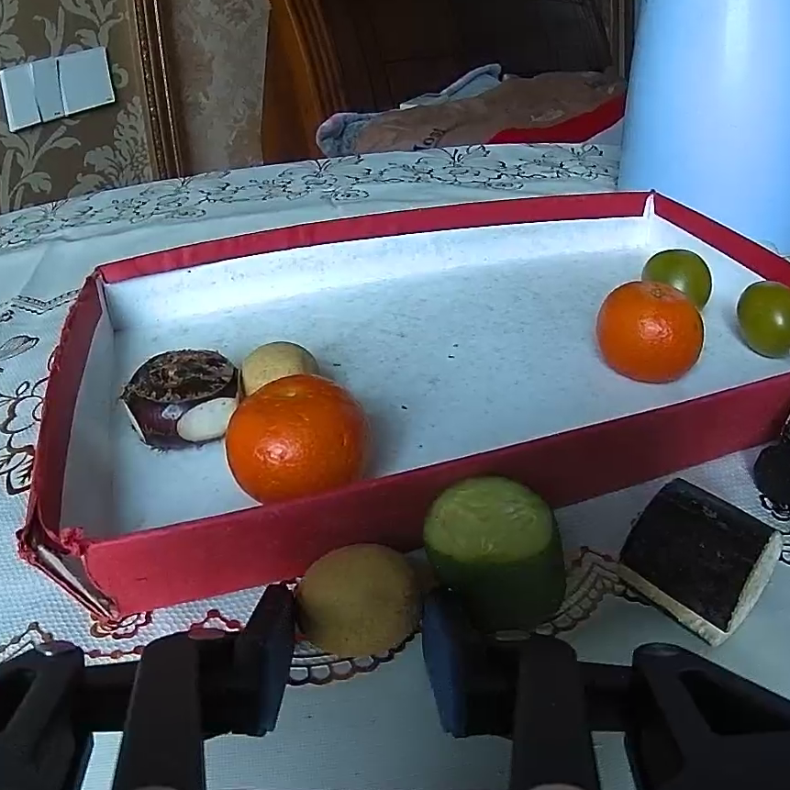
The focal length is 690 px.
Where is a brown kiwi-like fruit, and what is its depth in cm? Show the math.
Location: (356, 600)
Opposite edges: (354, 545), (365, 658)
Apparent span = √((365 - 354)² + (658 - 545)²) = 114 px
Actual span ≈ 2.7 cm
Distance = focal length · actual span / apparent span = 690 · 2.7 / 114 = 16.3 cm
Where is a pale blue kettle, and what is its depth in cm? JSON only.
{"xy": [731, 73], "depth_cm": 34.1}
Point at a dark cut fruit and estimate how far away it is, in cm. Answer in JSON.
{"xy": [180, 396], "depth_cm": 22.6}
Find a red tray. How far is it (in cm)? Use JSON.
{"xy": [327, 533], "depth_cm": 17.1}
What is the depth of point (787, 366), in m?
0.265
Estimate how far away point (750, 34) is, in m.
0.323
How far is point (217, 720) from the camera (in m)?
0.101
